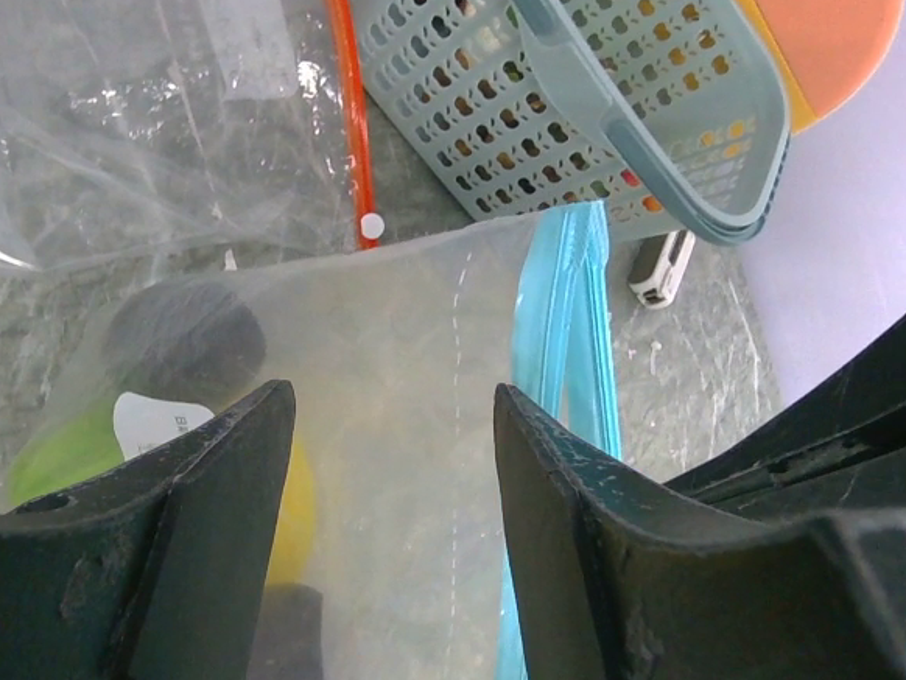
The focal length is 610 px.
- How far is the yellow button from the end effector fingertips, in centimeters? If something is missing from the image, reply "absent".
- absent
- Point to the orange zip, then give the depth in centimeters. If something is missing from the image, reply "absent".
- (349, 101), 37.8 centimeters
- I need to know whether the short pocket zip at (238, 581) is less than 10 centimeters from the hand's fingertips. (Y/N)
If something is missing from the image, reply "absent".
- absent
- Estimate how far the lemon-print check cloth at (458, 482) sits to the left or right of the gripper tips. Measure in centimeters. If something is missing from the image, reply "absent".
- absent
